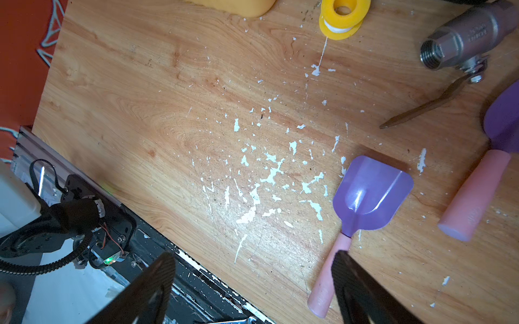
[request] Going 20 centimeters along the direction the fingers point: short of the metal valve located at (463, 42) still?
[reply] No.
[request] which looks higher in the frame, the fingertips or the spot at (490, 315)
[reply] The fingertips are higher in the frame.
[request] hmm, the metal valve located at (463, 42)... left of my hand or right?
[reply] Right, judging by the image.
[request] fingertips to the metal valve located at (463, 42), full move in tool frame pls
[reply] Move 21.4 centimeters right, 10.4 centimeters up and 15.6 centimeters forward.
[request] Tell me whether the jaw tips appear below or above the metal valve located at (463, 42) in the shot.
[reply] The jaw tips appear below the metal valve located at (463, 42) in the shot.
